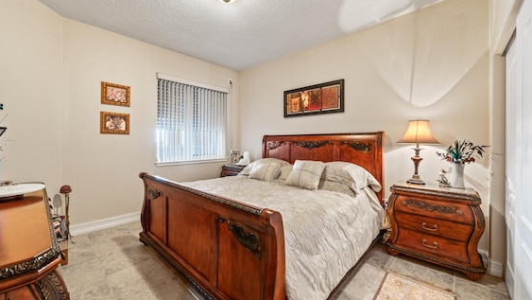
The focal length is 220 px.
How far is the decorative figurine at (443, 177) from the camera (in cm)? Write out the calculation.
Edge pixels: (441, 169), (446, 187)
Real size ≈ 20.0 cm
Size in the image = √((446 - 441)² + (187 - 169)²) = 19 px
Distance from the camera = focal length · real size / size in the image = 220 · 20.0 / 19 = 231.6 cm
